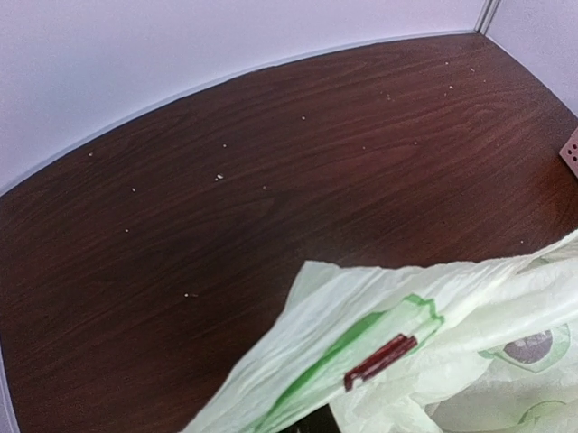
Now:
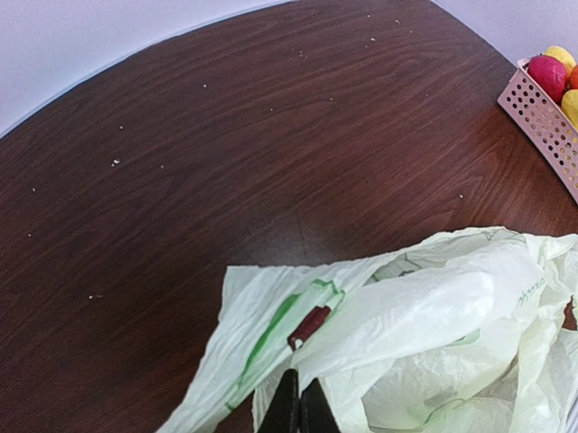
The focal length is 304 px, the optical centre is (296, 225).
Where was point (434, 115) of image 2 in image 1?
[504, 165]
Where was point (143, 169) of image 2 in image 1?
[246, 187]
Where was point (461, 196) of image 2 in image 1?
[521, 241]
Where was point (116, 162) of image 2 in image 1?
[219, 177]
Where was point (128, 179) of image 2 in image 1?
[232, 194]
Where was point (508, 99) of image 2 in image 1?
[569, 152]
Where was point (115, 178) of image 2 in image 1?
[218, 191]
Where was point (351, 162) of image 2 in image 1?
[431, 203]
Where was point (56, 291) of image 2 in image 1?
[151, 285]
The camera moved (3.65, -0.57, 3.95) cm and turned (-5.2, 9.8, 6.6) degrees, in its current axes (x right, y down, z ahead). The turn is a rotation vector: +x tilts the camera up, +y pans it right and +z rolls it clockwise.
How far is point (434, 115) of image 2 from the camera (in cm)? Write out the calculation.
Match in image 1: (504, 165)
Lens distortion: too large to triangulate
Estimated depth ~ 36.1 cm
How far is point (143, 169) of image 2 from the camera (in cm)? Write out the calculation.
Match in image 1: (246, 187)
Lens distortion: too large to triangulate
Estimated depth ~ 27.8 cm
